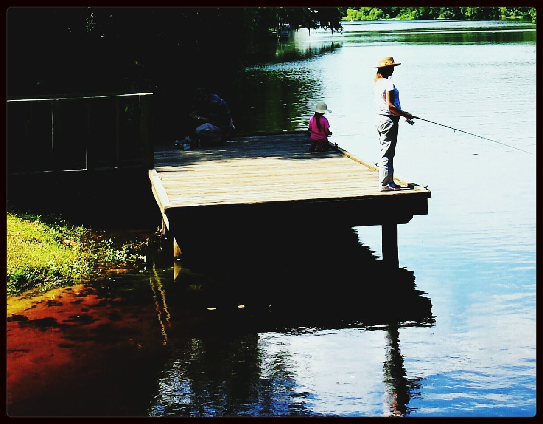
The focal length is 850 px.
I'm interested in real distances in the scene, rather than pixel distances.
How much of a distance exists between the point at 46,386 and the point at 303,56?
174ft

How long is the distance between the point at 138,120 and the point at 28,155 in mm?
2736

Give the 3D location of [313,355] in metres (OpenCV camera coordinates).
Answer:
(0.40, 1.38, 8.15)

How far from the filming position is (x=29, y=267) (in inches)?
399

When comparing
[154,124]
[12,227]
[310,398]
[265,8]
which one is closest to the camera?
[310,398]

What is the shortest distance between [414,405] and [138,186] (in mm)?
8652

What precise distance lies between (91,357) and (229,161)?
5.61 m

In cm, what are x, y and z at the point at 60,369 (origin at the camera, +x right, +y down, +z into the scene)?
(-192, 143, 771)

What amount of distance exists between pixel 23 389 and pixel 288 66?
43.5 meters

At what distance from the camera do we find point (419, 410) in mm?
6984

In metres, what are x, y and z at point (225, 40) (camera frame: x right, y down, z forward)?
(-1.02, -3.81, 18.86)

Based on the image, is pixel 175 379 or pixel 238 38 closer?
pixel 175 379

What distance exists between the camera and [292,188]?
10773 mm

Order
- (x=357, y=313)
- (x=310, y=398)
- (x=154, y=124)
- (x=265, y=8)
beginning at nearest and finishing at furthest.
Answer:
1. (x=310, y=398)
2. (x=357, y=313)
3. (x=154, y=124)
4. (x=265, y=8)

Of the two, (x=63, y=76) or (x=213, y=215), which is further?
(x=63, y=76)

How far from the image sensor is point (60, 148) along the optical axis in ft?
40.0

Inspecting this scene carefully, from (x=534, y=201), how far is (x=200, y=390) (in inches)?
366

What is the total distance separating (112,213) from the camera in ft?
45.2

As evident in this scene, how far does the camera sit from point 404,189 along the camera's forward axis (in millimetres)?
10336

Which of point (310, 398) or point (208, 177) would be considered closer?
point (310, 398)

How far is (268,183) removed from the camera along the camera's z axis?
1119 centimetres

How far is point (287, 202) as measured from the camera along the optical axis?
9984 mm

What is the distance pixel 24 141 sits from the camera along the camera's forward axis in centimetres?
1213
